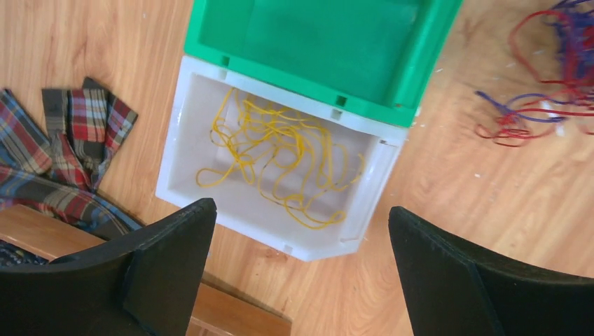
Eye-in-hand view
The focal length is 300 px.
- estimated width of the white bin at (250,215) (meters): 0.118
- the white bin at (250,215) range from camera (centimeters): 25.9
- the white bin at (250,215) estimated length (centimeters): 18.3
